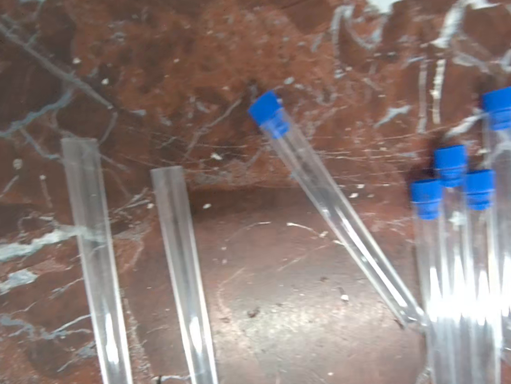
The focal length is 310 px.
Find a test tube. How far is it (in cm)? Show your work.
Location: (81, 156)
Edges: (84, 281), (117, 276)
Apparent size = sqrt((117 - 84)^2 + (281 - 276)^2) = 33 px
True size: about 1.8 cm
Depth = focal length * true size / apparent size = 310 * 1.8 / 33 = 16.9 cm
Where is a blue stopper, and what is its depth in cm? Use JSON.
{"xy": [452, 162], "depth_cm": 16.9}
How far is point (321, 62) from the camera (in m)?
0.165
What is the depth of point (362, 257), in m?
0.186
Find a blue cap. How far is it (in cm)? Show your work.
Location: (424, 189)
Edges: (425, 180), (429, 219)
Apparent size = sqrt((429 - 425)^2 + (219 - 180)^2) = 39 px
True size: about 2.1 cm
Depth = focal length * true size / apparent size = 310 * 2.1 / 39 = 16.7 cm
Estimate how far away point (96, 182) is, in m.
0.163
